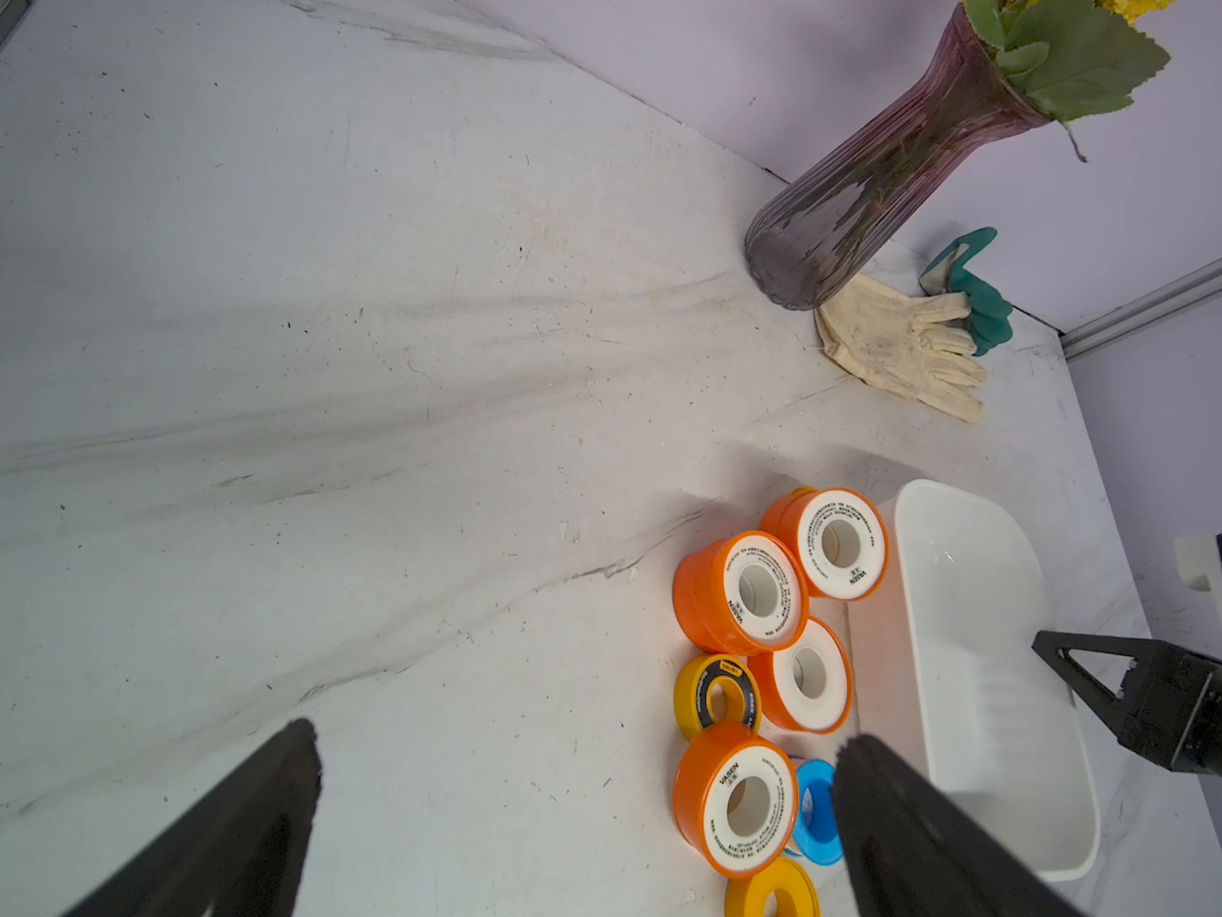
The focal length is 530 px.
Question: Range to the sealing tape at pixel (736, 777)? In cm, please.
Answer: 30 cm

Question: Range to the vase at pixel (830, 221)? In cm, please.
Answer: 44 cm

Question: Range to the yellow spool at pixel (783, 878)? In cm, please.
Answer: 31 cm

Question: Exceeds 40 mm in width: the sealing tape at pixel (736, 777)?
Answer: yes

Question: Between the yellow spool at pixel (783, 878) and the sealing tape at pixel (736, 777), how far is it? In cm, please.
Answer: 8 cm

